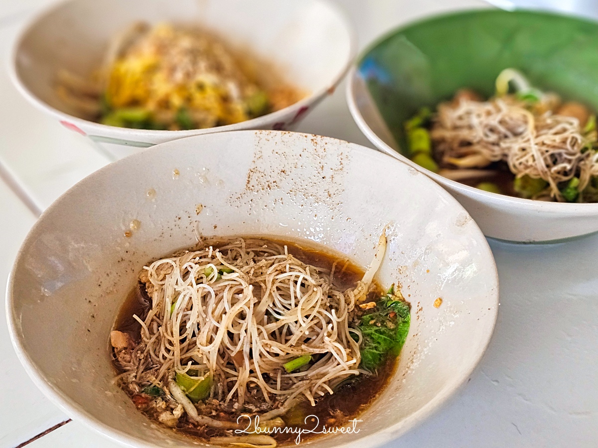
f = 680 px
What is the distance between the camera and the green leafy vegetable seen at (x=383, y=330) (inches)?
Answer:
9.4 inches
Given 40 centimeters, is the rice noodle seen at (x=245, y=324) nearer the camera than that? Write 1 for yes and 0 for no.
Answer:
1
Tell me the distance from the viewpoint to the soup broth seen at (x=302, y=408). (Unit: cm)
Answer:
22.0 centimeters
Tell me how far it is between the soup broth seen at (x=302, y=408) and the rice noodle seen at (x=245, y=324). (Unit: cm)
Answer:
3.3 centimeters
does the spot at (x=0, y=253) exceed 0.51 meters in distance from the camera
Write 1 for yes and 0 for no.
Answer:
0
